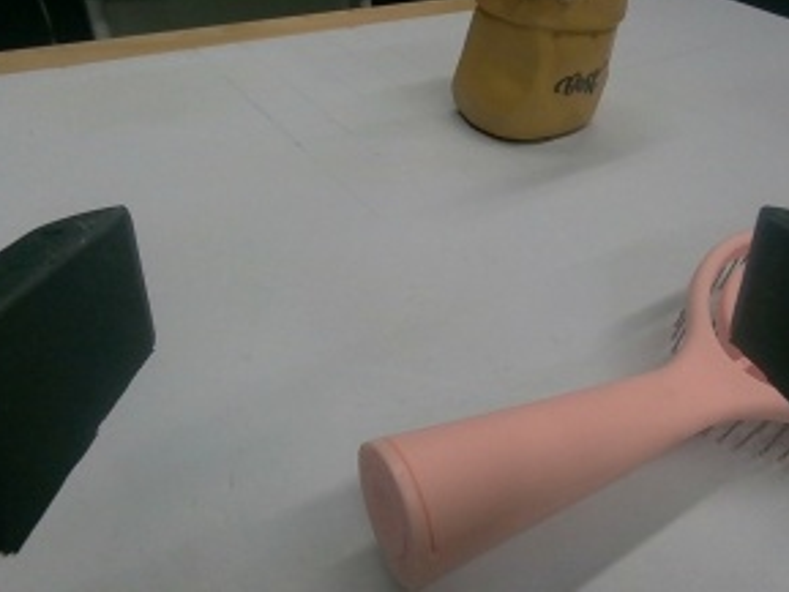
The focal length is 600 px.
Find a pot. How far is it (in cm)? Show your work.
Pixel: (536, 53)
Opposite edges: (472, 19), (609, 57)
Apparent span = √((609 − 472)² + (57 − 19)²) = 142 px
Actual span ≈ 7.3 cm
Depth = focal length × actual span / apparent span = 600 × 7.3 / 142 = 30.8 cm
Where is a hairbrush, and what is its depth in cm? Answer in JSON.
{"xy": [544, 451], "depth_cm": 13.1}
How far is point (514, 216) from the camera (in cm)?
26.2
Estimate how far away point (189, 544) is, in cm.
14.0
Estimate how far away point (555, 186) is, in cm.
28.6
